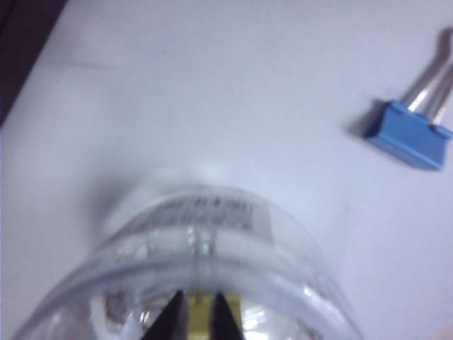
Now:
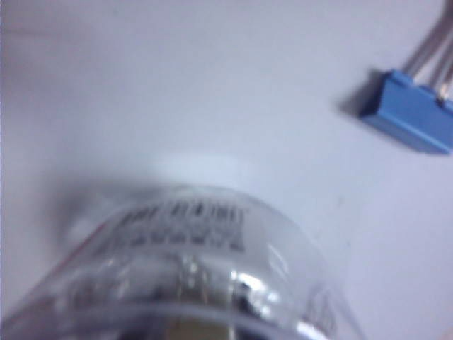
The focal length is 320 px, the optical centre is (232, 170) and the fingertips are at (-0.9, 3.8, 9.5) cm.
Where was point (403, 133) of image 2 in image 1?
[401, 152]
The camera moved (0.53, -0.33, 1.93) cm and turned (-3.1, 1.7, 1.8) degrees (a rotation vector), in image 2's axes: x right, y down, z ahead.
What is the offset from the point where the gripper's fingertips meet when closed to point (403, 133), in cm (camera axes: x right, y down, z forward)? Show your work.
Same point in image 1: (401, 152)
Lens distortion: small, but the point shifts too little to triangulate reliably
Depth: about 9.5 cm
Right of the camera = (x - centre x) * depth / focal length = (403 - 232) * 9.5 / 320 = 5.1 cm
Down from the camera = (y - centre y) * depth / focal length = (133 - 170) * 9.5 / 320 = -1.1 cm
Offset = (right, down, depth) - fingertips = (5.1, -1.1, 9.5) - (-0.9, 3.8, 9.5) = (6.0, -4.9, 0.0) cm
Between the fingers? no
